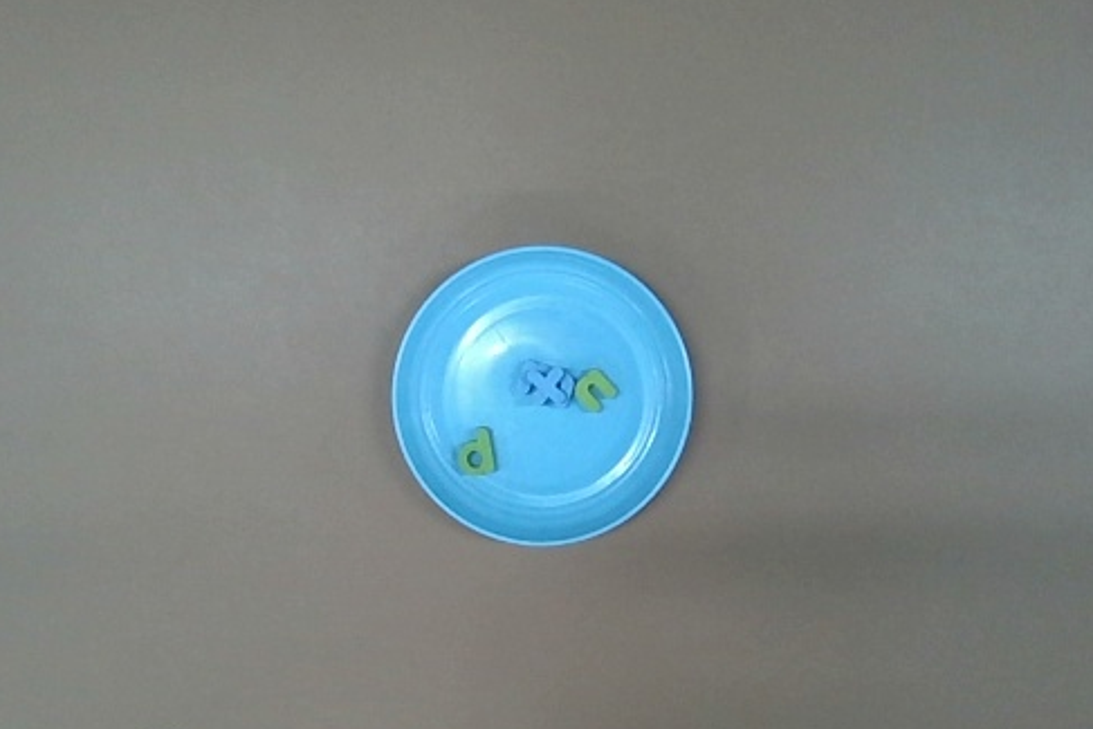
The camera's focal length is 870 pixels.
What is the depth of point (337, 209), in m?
0.591
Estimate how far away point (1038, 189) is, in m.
0.564
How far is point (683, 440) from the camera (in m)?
0.578
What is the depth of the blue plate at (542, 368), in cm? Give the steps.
Actual size ≈ 19.9 cm
Edge pixels: (393, 395), (692, 395)
Apparent size = 692 − 393 = 299 px
Depth = focal length × actual size ÷ apparent size = 870 × 19.9 ÷ 299 = 57.9 cm
